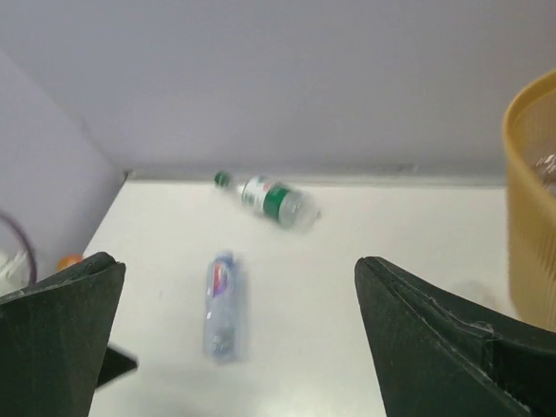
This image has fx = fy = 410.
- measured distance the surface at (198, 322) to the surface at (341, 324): 24.4 cm
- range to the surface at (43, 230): 83.5 cm
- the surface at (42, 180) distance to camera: 83.0 cm
